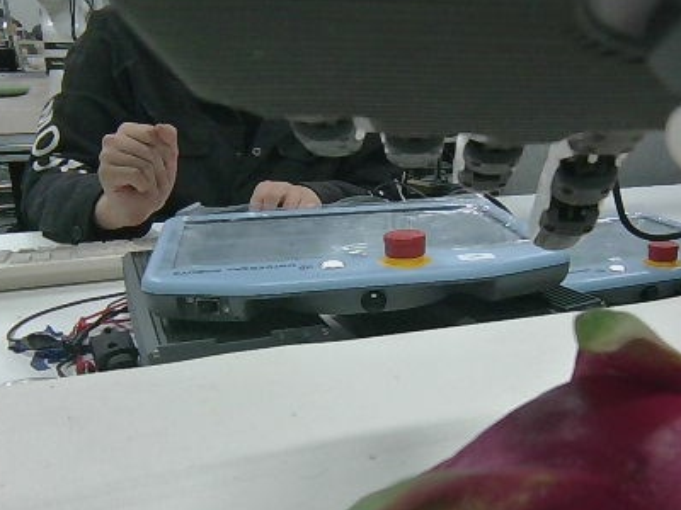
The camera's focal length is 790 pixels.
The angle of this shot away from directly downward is 73°.
